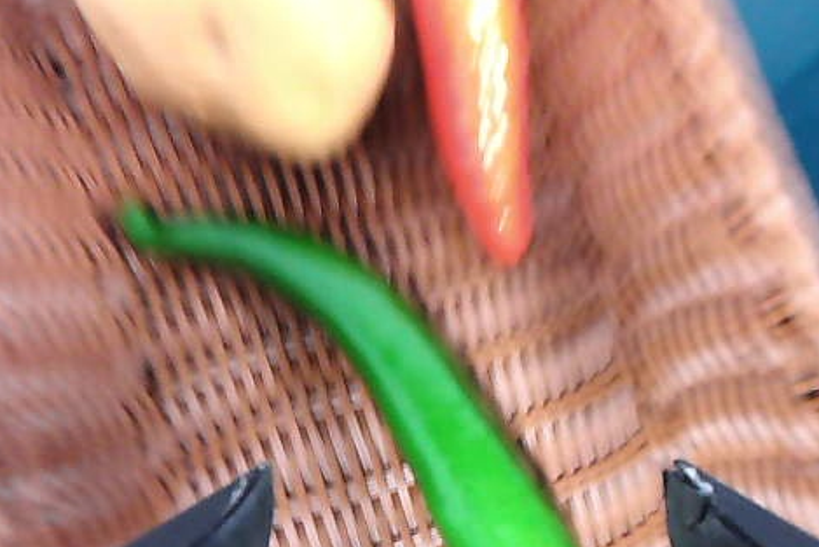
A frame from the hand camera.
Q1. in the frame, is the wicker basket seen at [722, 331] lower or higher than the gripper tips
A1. higher

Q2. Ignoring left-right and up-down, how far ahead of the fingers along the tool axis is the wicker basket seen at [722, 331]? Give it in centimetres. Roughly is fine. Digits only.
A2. 7

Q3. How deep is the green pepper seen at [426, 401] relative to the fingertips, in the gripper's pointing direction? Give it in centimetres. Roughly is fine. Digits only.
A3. 7

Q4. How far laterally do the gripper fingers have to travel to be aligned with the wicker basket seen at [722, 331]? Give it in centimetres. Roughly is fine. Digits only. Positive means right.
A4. 6

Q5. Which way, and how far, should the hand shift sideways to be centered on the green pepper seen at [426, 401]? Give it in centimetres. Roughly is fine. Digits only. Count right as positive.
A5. -1

